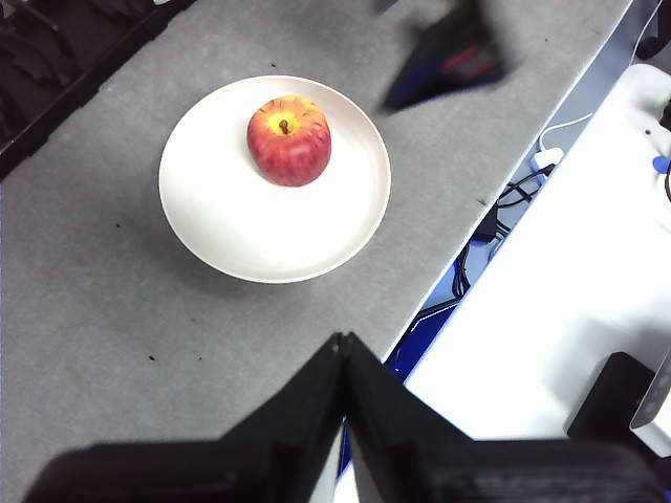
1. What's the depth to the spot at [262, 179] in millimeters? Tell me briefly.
About 438 mm.
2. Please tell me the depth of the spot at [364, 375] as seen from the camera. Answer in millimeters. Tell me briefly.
Roughly 102 mm.
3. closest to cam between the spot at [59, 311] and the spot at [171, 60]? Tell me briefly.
Closer: the spot at [59, 311]
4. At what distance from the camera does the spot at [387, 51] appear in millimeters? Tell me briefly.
Estimated at 495 mm.
